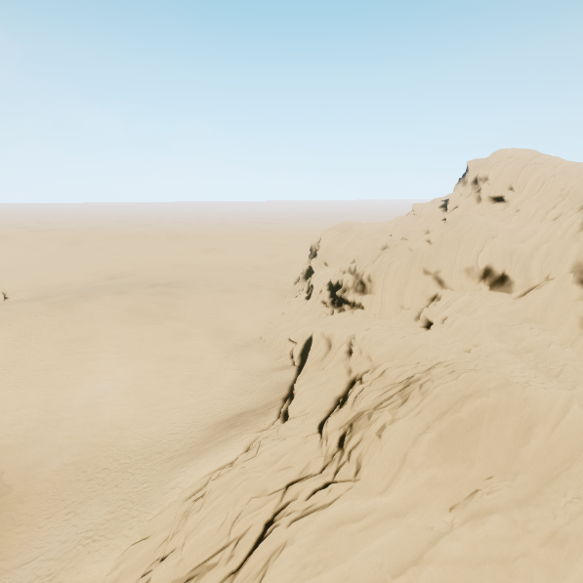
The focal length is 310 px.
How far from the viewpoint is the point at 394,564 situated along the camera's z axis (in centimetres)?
1122

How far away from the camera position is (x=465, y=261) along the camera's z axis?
2770cm

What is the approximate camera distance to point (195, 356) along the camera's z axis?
3884cm

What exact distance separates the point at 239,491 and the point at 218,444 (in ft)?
31.3

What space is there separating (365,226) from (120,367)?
49.0m

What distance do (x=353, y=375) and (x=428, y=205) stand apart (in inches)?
1218

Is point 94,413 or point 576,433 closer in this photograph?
point 576,433

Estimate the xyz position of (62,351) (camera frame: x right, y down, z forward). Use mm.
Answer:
(-25019, 6499, 34136)

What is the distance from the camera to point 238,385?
1380 inches

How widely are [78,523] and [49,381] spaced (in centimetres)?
1484

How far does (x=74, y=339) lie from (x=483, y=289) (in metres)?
43.7

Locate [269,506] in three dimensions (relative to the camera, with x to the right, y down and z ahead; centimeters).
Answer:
(-106, 1013, 1490)

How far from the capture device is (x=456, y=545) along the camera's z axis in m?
11.6

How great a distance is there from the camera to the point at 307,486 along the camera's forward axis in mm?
14523

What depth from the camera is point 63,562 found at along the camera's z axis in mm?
18910

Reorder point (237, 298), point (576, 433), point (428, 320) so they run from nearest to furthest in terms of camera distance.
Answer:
point (576, 433) → point (428, 320) → point (237, 298)

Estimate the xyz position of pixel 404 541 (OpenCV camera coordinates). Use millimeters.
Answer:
(4204, 9282, 11768)

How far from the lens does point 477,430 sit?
14.0 metres

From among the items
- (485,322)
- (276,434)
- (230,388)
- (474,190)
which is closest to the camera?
(276,434)

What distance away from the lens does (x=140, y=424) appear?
1141 inches

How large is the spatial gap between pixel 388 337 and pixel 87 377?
1166 inches

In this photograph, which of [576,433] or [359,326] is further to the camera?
[359,326]

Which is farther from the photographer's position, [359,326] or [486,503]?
[359,326]
